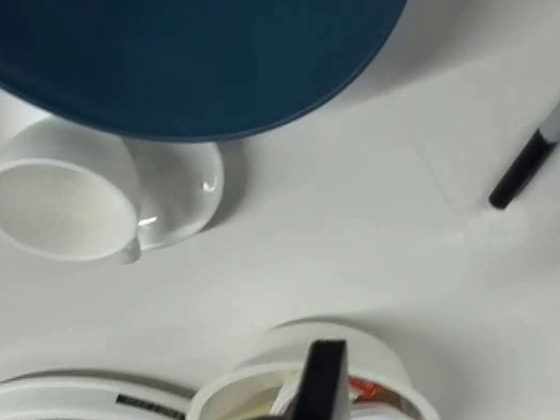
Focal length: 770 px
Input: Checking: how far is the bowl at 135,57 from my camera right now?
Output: Around 30.8 cm.
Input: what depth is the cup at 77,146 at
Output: Maybe 33.3 cm.
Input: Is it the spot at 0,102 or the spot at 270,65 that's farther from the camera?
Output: The spot at 0,102 is farther.
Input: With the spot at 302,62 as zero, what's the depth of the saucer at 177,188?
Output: Roughly 10.3 cm farther from the camera.
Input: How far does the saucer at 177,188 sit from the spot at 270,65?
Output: Approximately 11.3 cm.
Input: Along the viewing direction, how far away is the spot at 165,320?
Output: It's roughly 49.0 cm from the lens.
